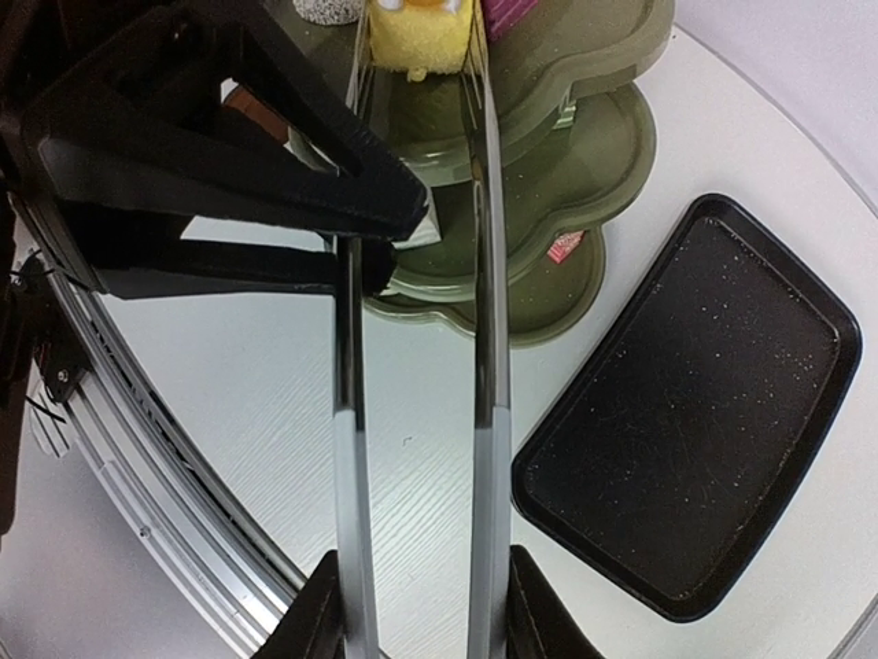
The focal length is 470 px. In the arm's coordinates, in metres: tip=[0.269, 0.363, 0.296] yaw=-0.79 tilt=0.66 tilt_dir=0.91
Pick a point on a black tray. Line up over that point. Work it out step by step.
Black tray: at (666, 463)
Spot straight below the gripper: (464, 459)
Error right in the picture ≈ 0.177 m
Error up in the picture ≈ -0.015 m
Picture right, in the arm's axes = (cos(yaw), sin(yaw)) = (cos(-0.79), sin(-0.79)) = (0.704, -0.710)
Picture up, in the arm's axes = (-sin(yaw), cos(yaw)) = (0.710, 0.704)
Move = error right × picture right + error up × picture up = 0.177 × (0.704, -0.710) + (-0.015) × (0.710, 0.704) = (0.114, -0.136) m
New position = tip + move = (0.269, 0.363) + (0.114, -0.136) = (0.383, 0.227) m
Length of the move = √(0.114² + (-0.136)²) = 0.177 m
Lined up before the move (within 0.02 m)? 0.177 ≥ 0.02, so no
